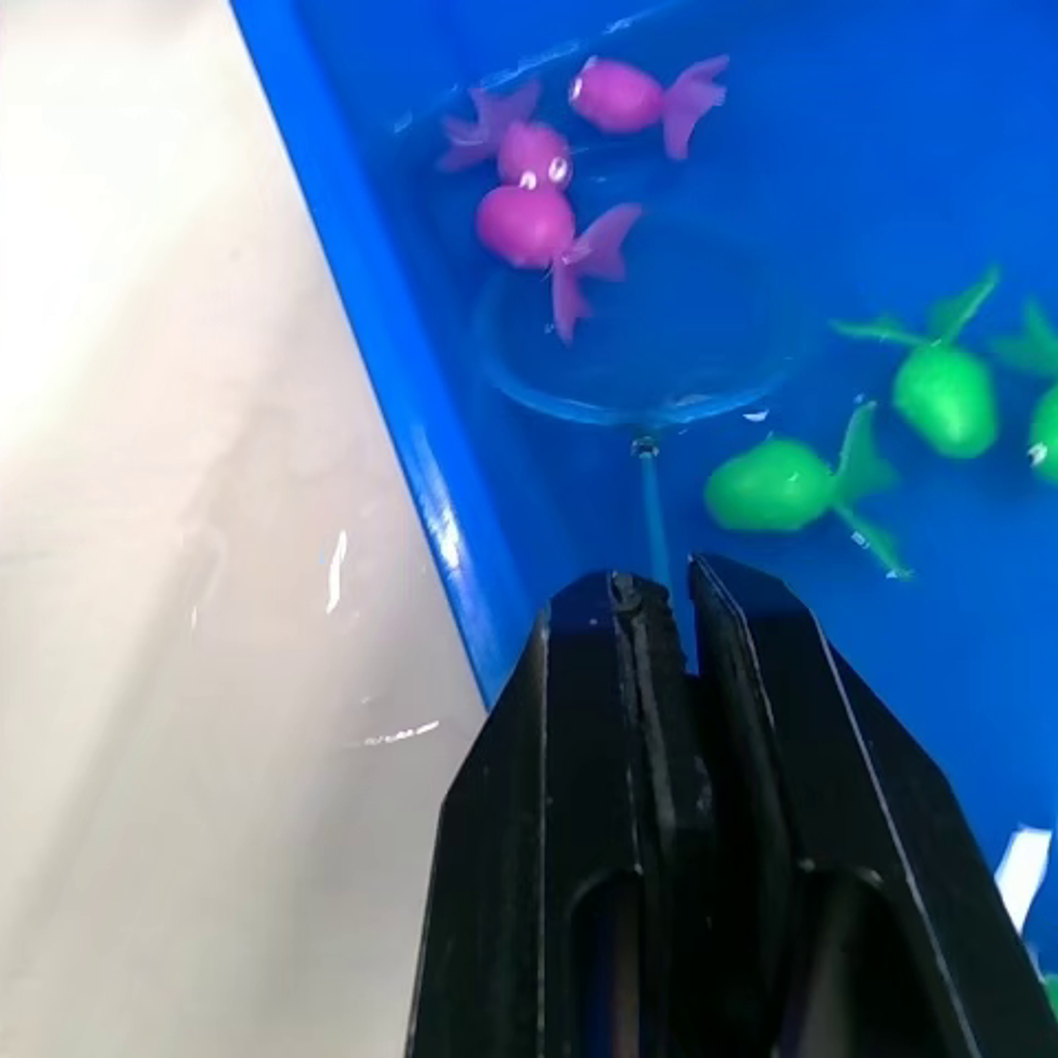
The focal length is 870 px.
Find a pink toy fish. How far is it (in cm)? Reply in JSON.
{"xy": [618, 98], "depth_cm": 20.1}
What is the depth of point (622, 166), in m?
0.205
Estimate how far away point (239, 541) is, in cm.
22.0
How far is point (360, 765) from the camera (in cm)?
19.1
